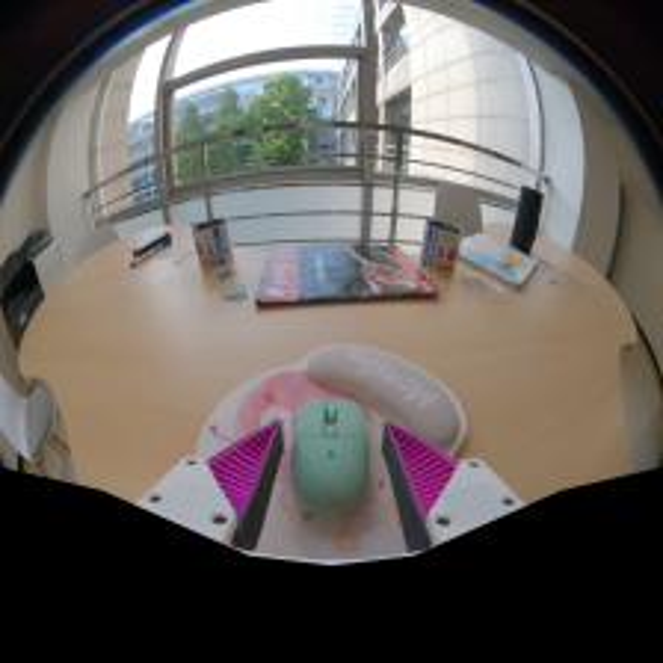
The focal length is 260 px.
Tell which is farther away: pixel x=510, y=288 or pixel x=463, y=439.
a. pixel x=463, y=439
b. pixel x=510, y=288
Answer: b
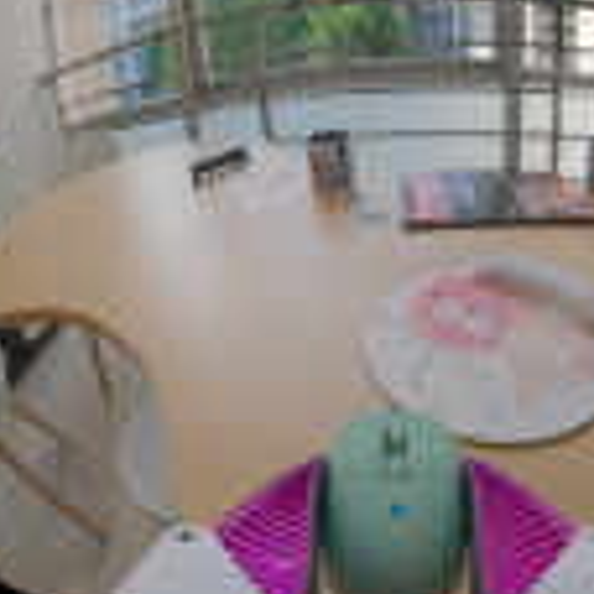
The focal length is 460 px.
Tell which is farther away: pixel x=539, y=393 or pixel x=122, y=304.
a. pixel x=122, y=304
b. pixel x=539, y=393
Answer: a
